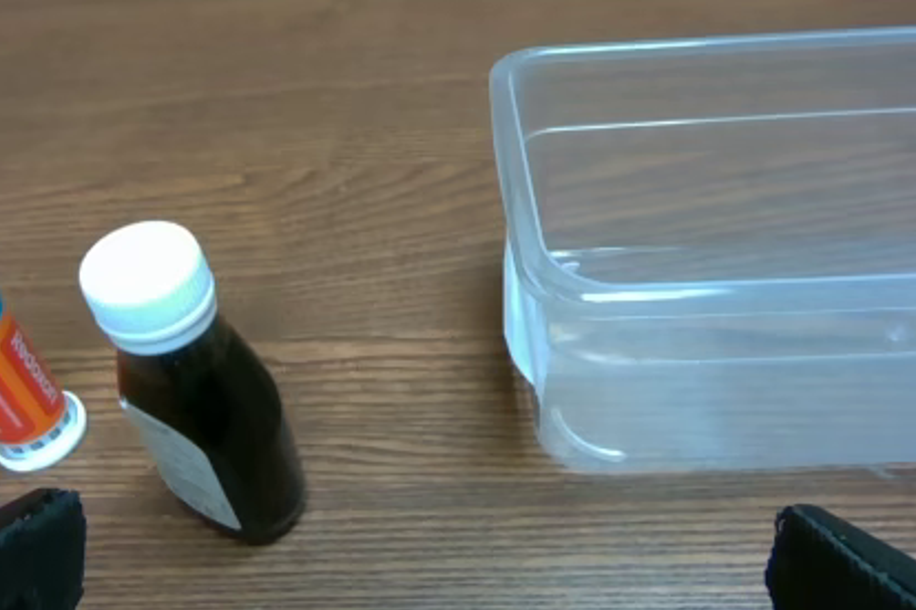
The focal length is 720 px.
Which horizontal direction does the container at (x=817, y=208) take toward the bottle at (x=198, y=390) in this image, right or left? Left.
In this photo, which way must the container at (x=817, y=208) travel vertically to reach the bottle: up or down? Down.
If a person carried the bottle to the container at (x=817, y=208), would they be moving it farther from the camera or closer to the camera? Farther.
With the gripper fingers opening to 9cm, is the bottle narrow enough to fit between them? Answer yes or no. Yes.
